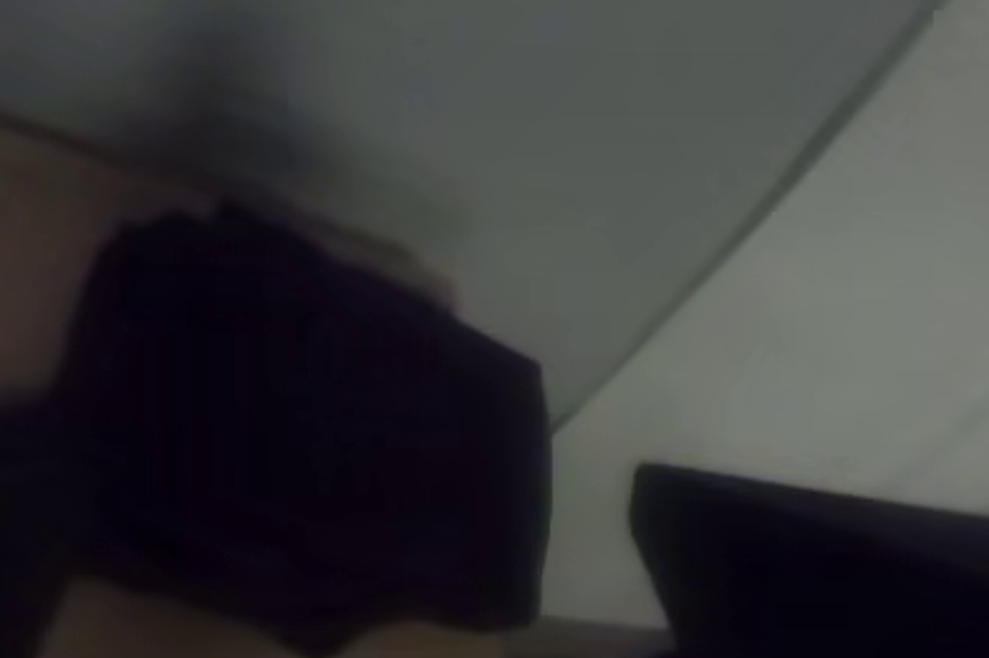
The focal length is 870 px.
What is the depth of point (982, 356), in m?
0.960
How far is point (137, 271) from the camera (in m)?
0.486
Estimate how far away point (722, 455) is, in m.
1.081
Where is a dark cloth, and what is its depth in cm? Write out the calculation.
Location: (306, 427)
Edge pixels: (70, 355), (544, 535)
Size in the image = √((544 − 70)² + (535 − 355)²) = 507 px
Actual size ≈ 27.9 cm
Depth = focal length × actual size / size in the image = 870 × 27.9 / 507 = 47.9 cm
